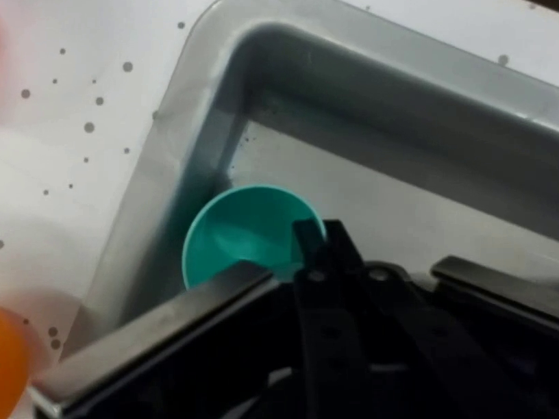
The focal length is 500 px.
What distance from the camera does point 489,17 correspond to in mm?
157

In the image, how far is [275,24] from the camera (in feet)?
0.512

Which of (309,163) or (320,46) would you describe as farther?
(309,163)

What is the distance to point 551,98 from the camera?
0.516ft

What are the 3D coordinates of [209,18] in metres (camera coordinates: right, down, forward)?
(-0.022, -0.060, 0.155)

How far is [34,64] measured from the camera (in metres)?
0.156

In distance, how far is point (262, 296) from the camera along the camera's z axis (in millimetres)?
116

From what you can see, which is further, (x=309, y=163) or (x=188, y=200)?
(x=309, y=163)

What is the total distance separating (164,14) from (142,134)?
39 millimetres

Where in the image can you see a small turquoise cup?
(240, 233)

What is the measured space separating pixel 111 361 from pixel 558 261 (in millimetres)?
197

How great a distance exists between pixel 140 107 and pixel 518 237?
163 millimetres

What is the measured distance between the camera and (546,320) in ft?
0.361

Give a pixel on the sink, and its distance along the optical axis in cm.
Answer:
(418, 55), 15.6 cm

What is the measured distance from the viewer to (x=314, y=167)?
0.219m

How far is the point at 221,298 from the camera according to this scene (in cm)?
11.2

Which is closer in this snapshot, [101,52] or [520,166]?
[101,52]

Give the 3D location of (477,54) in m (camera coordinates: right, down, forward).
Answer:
(0.060, -0.048, 0.158)
